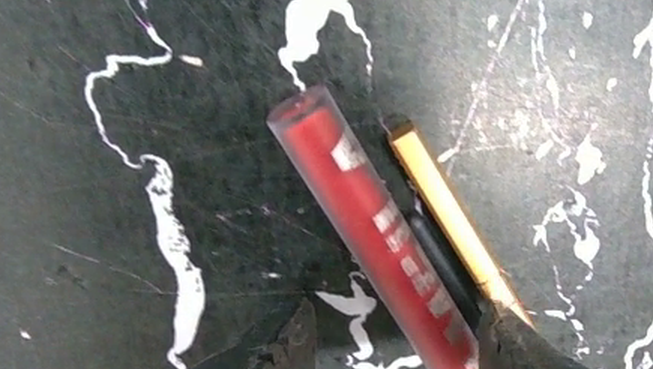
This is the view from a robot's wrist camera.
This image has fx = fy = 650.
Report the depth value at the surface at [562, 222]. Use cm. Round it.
roughly 14 cm
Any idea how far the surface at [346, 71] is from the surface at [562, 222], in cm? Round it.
roughly 6 cm
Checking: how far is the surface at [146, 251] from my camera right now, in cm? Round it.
roughly 14 cm
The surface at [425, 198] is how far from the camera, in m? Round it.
roughly 0.13 m
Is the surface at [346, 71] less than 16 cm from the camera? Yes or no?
yes
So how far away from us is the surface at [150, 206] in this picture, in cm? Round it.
roughly 14 cm
